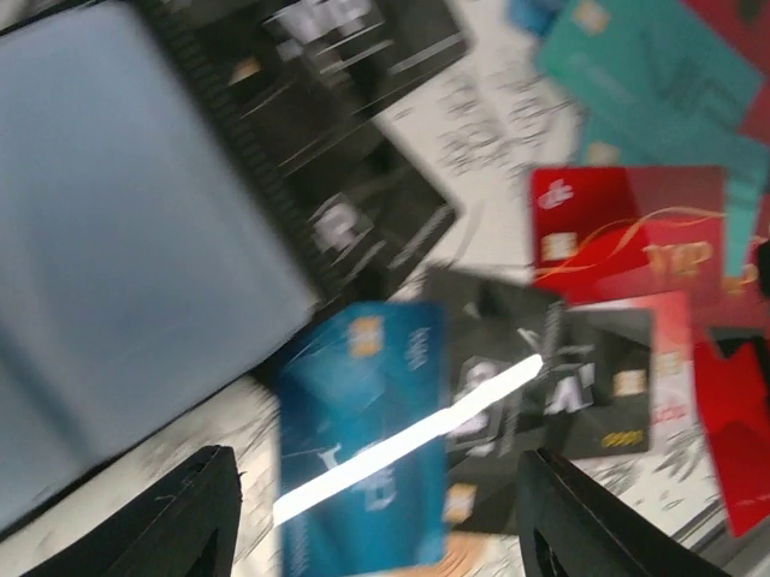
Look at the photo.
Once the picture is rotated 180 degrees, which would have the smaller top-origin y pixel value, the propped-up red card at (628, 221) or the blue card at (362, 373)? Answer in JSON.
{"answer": "the blue card"}

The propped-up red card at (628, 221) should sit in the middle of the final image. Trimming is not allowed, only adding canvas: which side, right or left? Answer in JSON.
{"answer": "right"}

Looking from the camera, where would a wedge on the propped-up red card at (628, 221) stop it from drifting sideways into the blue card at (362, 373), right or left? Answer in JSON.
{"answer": "left"}

